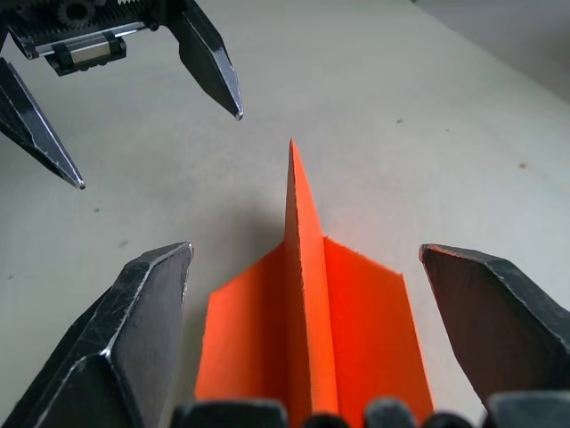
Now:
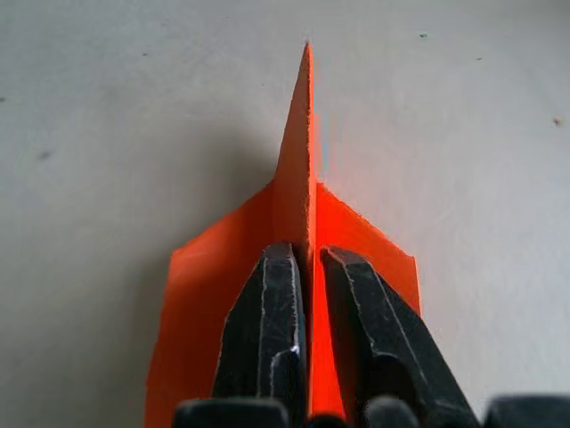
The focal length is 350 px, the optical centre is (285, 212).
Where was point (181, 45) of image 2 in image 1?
[217, 156]
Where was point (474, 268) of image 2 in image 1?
hidden
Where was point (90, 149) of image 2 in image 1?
[154, 233]
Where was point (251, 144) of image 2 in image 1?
[270, 217]
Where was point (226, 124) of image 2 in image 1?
[251, 205]
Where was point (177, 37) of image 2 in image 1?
[214, 151]
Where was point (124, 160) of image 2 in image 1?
[178, 238]
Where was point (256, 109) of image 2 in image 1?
[272, 191]
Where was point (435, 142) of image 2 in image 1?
[418, 196]
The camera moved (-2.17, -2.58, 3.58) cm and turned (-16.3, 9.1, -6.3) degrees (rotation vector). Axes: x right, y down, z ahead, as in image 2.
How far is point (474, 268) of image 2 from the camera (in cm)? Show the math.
Match in image 1: hidden, so can't triangulate
Estimated depth ~ 13.7 cm
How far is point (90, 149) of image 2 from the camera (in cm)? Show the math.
Match in image 1: (154, 233)
Lens distortion: small
With the camera's turn undone = (154, 233) rotated by (16.3, -9.1, 6.3) degrees = (84, 110)
Disparity in y = 110 - 149 = -39 px
Pixels from centre = 110 - 212 = -102 px
Depth = (focal length * move down - pixels from centre * move ahead) / disparity = (350 * (-2.58) - (-102) * 3.58) / (-39) = (-903 - (-365.16)) / (-39) = -537.84 / (-39) = 13.8 cm
